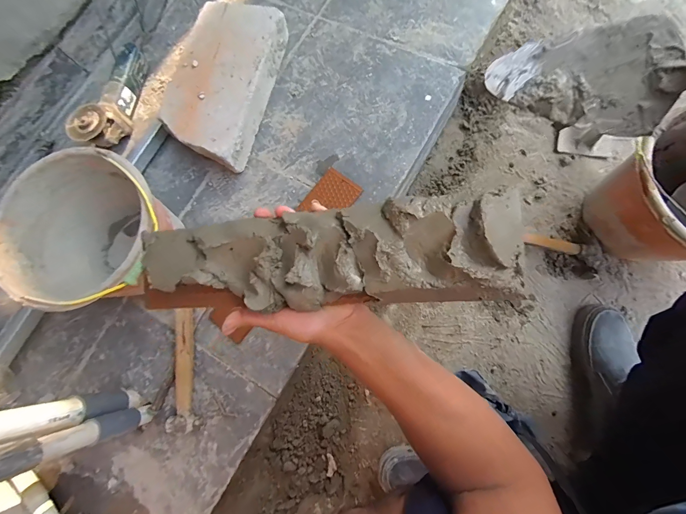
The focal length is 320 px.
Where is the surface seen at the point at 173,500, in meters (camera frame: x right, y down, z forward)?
(-0.313, 0.449, 0.587)

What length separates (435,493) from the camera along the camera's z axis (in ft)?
1.02

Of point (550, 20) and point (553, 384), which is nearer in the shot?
point (553, 384)

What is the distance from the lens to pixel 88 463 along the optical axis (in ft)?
2.11

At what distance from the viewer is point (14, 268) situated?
53.8 centimetres

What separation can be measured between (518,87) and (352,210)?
17.9 cm

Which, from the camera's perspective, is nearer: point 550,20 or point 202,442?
point 202,442

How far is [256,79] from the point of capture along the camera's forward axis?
27.32 inches

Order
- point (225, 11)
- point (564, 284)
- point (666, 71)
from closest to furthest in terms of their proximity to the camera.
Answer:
point (666, 71), point (564, 284), point (225, 11)

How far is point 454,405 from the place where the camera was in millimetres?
308

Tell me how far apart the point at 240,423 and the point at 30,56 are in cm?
97.2

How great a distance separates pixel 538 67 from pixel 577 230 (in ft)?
1.79

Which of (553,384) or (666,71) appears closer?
(666,71)

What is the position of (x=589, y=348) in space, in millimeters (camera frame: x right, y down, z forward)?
(462, 172, 596)

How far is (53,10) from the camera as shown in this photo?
2.458 feet

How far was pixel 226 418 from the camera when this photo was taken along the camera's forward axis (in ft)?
2.02

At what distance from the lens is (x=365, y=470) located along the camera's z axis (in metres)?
0.63

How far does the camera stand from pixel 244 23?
72.1 centimetres

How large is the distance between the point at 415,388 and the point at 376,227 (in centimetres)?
16.2

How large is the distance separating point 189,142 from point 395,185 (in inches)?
17.36

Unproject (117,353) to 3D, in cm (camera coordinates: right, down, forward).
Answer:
(-48.3, 20.6, 68.2)

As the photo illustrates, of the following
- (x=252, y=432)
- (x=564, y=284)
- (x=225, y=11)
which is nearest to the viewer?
(x=252, y=432)

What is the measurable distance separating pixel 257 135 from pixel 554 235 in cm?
69.9
